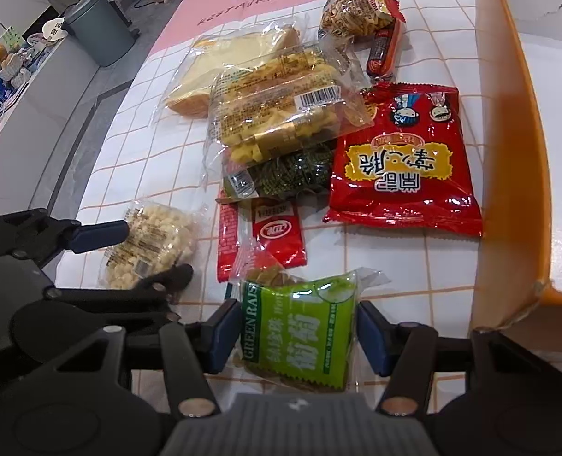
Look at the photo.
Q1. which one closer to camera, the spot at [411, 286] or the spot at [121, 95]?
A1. the spot at [411, 286]

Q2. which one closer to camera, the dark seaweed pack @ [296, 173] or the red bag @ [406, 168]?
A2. the red bag

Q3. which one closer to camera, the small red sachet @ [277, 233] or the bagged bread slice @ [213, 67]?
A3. the small red sachet

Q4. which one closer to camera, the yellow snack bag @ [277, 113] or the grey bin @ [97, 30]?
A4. the yellow snack bag

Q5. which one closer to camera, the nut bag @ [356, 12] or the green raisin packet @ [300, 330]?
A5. the green raisin packet

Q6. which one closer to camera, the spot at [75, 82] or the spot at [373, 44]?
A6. the spot at [373, 44]

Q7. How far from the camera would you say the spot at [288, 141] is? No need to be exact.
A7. 21 cm

